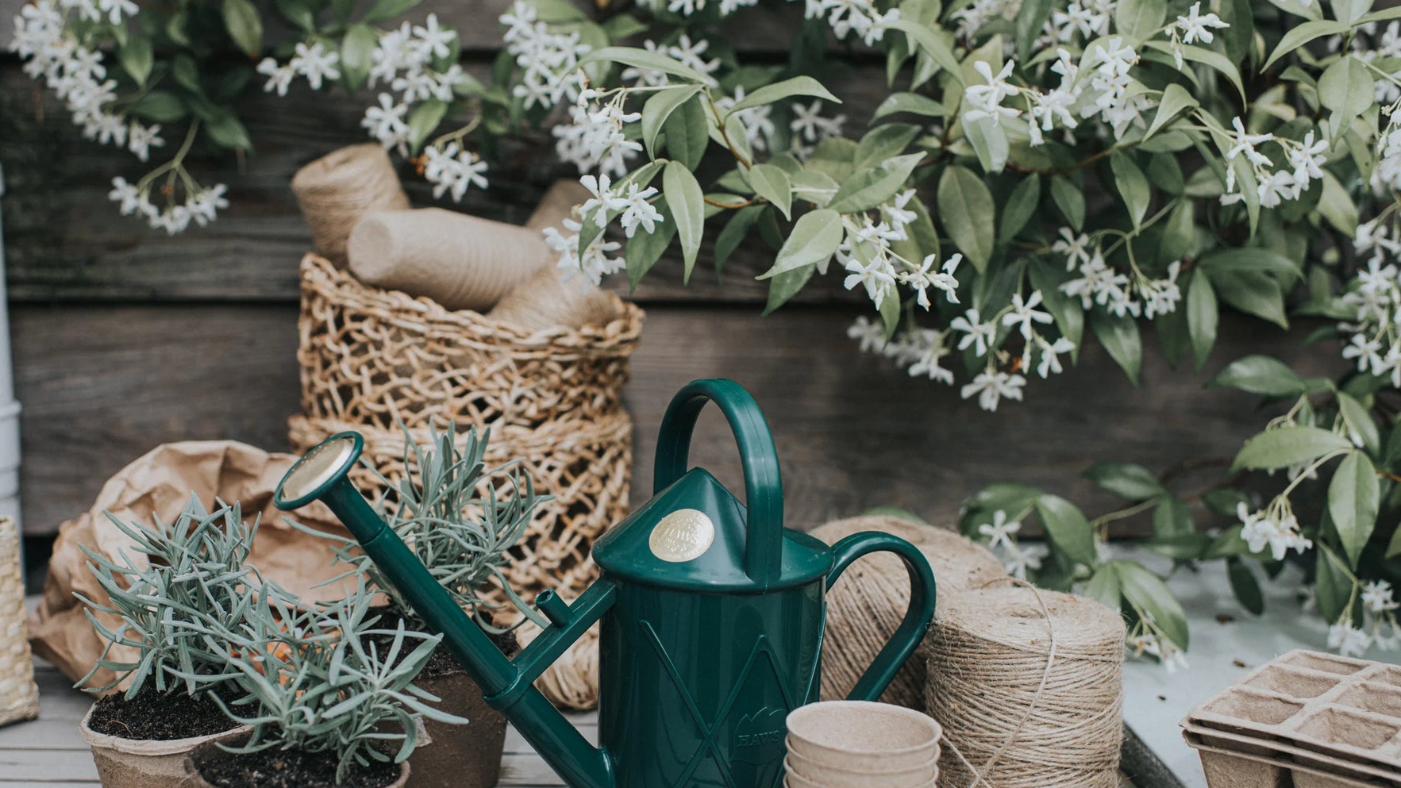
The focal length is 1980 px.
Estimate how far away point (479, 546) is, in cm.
105.9
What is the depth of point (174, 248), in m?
1.358
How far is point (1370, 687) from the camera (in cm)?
101.4
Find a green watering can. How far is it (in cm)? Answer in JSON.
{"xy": [667, 648], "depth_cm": 97.1}
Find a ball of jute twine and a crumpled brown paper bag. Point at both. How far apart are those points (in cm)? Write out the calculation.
Ball of jute twine: pixel (1027, 726), depth ≈ 101.3 cm
Crumpled brown paper bag: pixel (166, 502), depth ≈ 118.6 cm
Offset in the image plane ≈ 49.2 cm
Depth offset = 118.6 − 101.3 = 17.3 cm
Total distance = √(offset in the image plane² + depth offset²) = √(49.2² + 17.3²) = 52.2 cm
